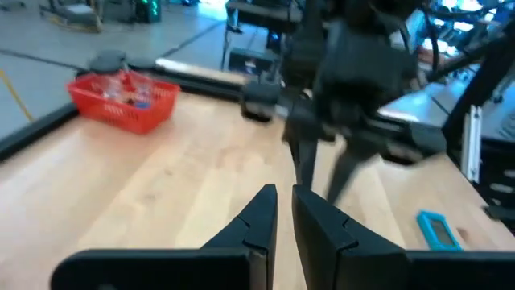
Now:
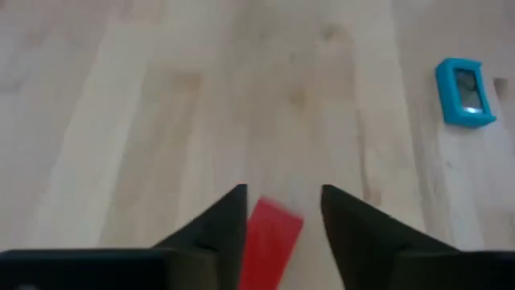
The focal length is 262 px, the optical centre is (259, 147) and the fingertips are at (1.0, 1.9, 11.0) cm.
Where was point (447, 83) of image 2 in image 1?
[425, 226]
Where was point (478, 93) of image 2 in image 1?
[447, 234]
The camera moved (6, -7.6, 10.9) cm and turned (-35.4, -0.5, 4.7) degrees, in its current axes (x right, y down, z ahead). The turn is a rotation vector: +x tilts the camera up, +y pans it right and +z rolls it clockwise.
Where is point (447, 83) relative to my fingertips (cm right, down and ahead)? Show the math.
Match in image 1: (425, 226)
Lens distortion: small
Corrected for the turn = (425, 226) rotated by (35.4, 0.5, -4.7) degrees = (432, 44)
Parallax in y = 44 - 83 = -39 px
Pixels from centre = 44 - 147 = -103 px
Depth = (focal length * move down - pixels from centre * move ahead) / parallax = (262 * (-7.6) - (-103) * 10.9) / (-39) = (-1991.2 - (-1122.7)) / (-39) = -868.5 / (-39) = 22.3 cm
Right of the camera: about 16.2 cm
Down from the camera: about -5.6 cm
Offset = (right, down, depth) - fingertips = (16.2, -5.6, 22.3) - (1.0, 1.9, 11.0) = (15.2, -7.5, 11.3) cm
Between the fingers? no
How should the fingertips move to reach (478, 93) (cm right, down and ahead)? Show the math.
Match in image 1: (447, 234)
Lens distortion: small
Corrected for the turn = (447, 234) rotated by (35.4, 0.5, -4.7) degrees = (452, 50)
Parallax in y = 50 - 93 = -43 px
Pixels from centre = 50 - 147 = -97 px
Depth = (focal length * move down - pixels from centre * move ahead) / parallax = (262 * (-7.6) - (-97) * 10.9) / (-43) = (-1991.2 - (-1057.3)) / (-43) = -933.9 / (-43) = 21.7 cm
Right of the camera: about 18.4 cm
Down from the camera: about -4.5 cm
Offset = (right, down, depth) - fingertips = (18.4, -4.5, 21.7) - (1.0, 1.9, 11.0) = (17.4, -6.4, 10.7) cm
Between the fingers? no
